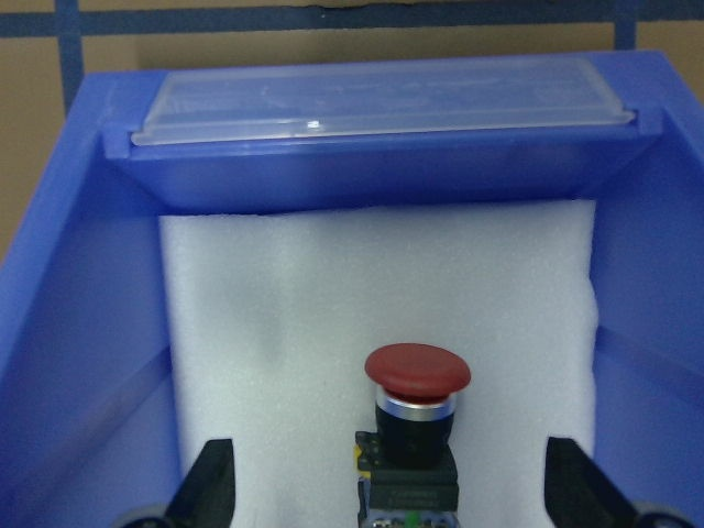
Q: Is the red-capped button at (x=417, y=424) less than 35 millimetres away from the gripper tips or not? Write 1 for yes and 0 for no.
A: 1
